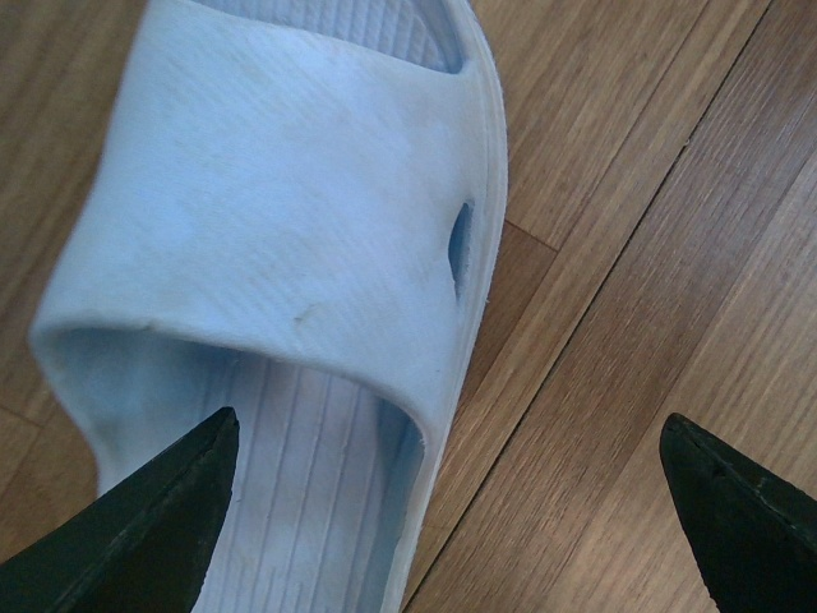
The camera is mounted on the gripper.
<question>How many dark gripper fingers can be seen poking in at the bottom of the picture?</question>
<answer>Two fingers</answer>
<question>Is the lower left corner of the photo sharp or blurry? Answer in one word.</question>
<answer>Blurry</answer>
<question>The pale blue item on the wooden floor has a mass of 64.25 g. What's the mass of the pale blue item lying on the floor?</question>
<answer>64.25 g</answer>
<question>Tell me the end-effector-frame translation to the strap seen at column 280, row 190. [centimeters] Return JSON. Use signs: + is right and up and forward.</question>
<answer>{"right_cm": -3.0, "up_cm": 4.4, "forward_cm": 1.1}</answer>
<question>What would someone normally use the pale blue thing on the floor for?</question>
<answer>It is a slipper, worn on the foot, usually for walking around indoors.</answer>
